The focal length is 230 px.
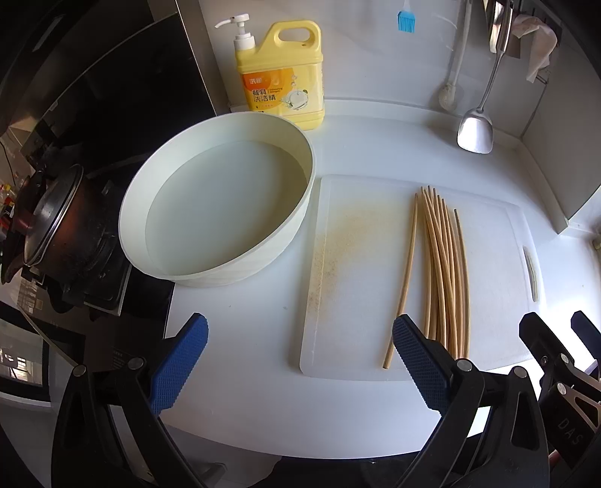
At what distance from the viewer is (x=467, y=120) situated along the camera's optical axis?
0.301 meters

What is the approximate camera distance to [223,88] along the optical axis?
1.206ft

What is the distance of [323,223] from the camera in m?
0.292

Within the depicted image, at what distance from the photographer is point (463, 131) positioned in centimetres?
32.3

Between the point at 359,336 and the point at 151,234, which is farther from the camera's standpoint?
the point at 151,234

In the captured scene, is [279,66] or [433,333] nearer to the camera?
[433,333]

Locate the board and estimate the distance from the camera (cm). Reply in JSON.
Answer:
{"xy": [357, 263], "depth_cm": 26.4}

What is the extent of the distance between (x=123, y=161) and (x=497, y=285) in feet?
2.688

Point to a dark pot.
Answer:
(49, 225)

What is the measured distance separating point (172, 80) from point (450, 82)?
1.731ft

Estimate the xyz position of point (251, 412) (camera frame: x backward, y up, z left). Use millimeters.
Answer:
(-208, -181, 55)

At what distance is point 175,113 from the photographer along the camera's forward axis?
34.2 centimetres

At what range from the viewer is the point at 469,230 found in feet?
0.878

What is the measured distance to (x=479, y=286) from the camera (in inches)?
9.12

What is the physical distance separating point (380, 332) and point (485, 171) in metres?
0.389

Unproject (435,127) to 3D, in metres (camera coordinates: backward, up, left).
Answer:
(-0.392, 0.274, -0.297)

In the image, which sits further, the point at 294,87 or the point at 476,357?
the point at 294,87

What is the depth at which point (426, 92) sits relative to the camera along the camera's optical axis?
1.108 ft

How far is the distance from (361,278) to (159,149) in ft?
1.213
